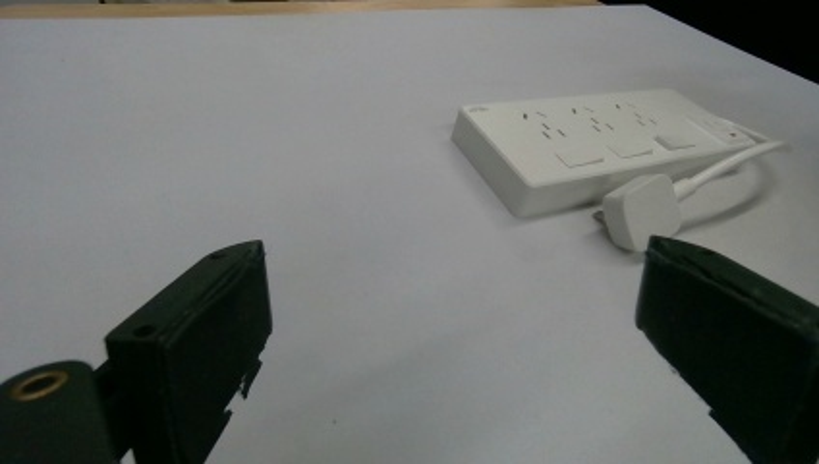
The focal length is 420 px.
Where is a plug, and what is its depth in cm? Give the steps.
Location: (640, 207)
Edge pixels: (609, 231), (675, 194)
Size in the image = √((675 − 609)² + (231 − 194)²) = 76 px
Physical size ≈ 3.9 cm
Distance from the camera = focal length × physical size / size in the image = 420 × 3.9 / 76 = 21.6 cm
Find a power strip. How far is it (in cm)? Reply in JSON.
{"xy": [555, 149], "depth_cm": 25.8}
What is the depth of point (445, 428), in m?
0.155
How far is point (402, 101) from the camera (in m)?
0.321
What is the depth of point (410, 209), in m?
0.237
